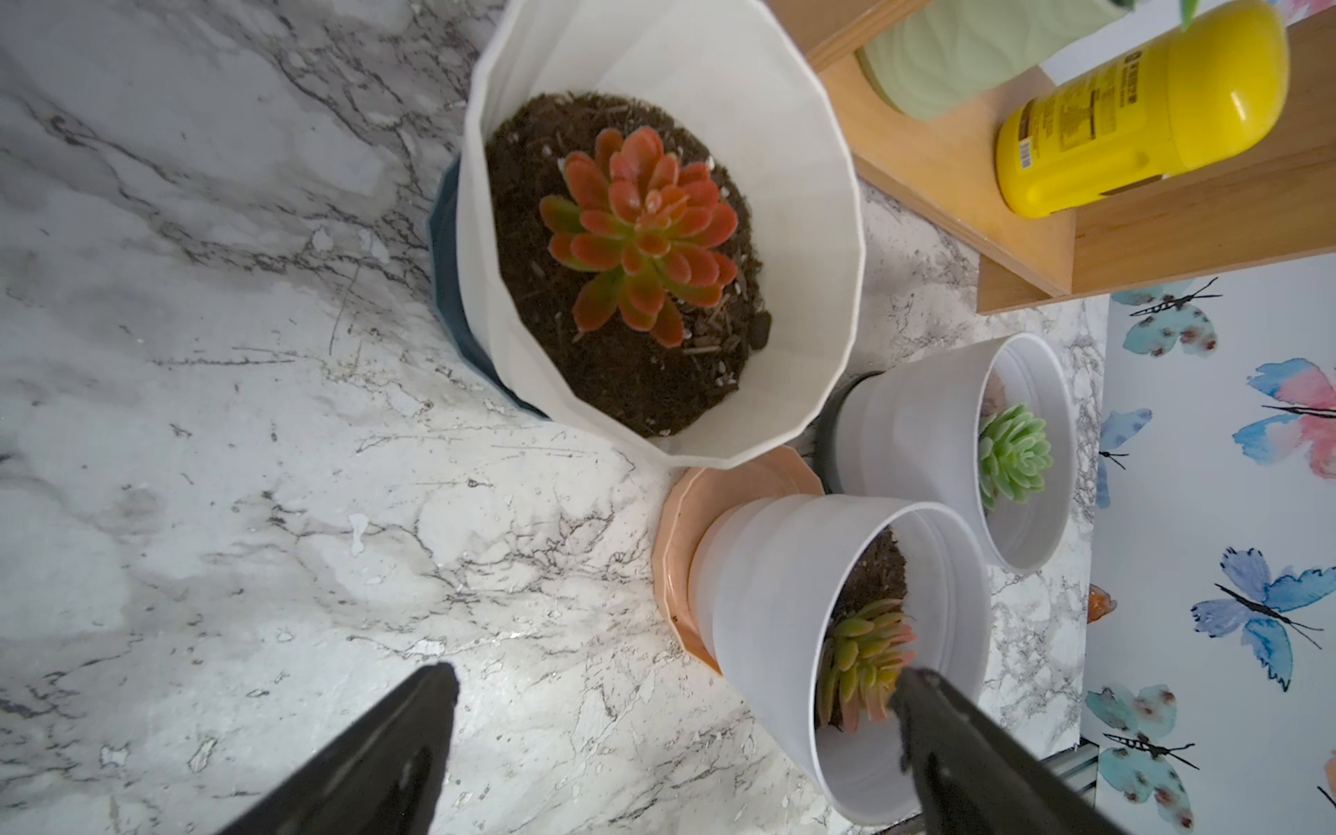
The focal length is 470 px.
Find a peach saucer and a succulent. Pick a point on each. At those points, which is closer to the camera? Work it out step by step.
Peach saucer: pixel (772, 476), depth: about 30.9 cm
Succulent: pixel (647, 218), depth: about 14.4 cm
Depths: 14.4 < 30.9
Closer to the camera: succulent
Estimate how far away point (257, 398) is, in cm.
18.0
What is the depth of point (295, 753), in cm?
18.8
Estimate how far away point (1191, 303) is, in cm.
65.2
